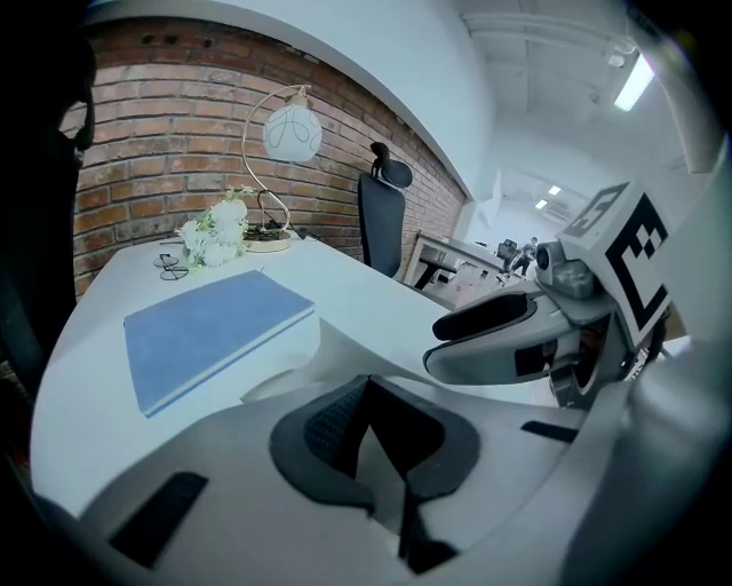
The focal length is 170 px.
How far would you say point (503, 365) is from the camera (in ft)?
0.269

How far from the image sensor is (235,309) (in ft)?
0.587

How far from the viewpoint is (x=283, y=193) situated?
0.568m

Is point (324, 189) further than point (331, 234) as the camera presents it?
No

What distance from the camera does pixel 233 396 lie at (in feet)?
0.353

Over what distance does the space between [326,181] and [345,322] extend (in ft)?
2.307

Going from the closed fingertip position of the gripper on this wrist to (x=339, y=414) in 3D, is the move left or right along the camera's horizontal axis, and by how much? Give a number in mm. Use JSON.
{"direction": "left", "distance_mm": 21}

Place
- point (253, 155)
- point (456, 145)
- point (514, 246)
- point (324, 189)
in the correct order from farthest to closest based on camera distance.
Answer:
point (514, 246)
point (456, 145)
point (324, 189)
point (253, 155)

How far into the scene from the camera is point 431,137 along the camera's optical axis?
83.0 centimetres

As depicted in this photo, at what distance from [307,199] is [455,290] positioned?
101.46 inches

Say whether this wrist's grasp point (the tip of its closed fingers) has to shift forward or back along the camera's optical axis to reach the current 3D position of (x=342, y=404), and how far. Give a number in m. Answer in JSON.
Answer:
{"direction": "back", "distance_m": 0.032}

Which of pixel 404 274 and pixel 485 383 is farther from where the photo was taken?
pixel 404 274

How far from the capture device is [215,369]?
0.382 feet

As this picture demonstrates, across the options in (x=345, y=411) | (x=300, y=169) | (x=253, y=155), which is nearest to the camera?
(x=345, y=411)

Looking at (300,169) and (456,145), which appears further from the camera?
(456,145)

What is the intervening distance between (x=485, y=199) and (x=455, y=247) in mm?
1576

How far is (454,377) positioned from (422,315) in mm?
183

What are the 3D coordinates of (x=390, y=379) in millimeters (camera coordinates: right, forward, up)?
(15, 99, -52)

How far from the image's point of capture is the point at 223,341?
139mm

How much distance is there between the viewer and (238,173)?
0.419 m

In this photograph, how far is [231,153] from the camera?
1.215 ft

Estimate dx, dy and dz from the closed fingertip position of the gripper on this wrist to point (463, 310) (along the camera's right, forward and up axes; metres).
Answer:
(0.086, 0.046, 0.037)

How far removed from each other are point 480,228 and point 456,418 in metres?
5.258

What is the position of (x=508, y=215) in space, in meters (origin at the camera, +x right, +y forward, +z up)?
(3.905, 3.779, 2.168)

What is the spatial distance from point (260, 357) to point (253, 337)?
2.3cm

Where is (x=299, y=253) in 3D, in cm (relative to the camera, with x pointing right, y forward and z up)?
(-16.5, 40.5, 10.0)

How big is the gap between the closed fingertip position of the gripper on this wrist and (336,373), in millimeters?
62
